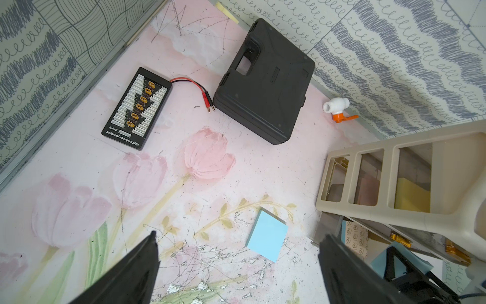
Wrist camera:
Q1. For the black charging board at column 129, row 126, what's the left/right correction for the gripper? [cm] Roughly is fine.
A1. left: 20

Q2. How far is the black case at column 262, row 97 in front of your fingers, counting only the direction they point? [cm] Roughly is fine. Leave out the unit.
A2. 31

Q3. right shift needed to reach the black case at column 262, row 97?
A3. Yes.

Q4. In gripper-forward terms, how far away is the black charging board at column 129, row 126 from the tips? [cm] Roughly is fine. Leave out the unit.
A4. 24

